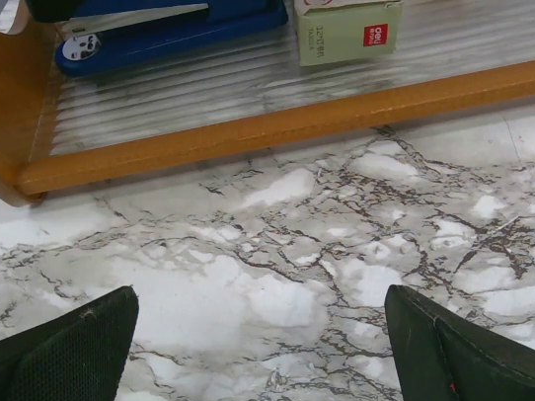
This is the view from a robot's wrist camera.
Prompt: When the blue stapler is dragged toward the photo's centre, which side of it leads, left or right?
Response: Right.

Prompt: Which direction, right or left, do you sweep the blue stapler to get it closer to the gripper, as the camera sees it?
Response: Right.

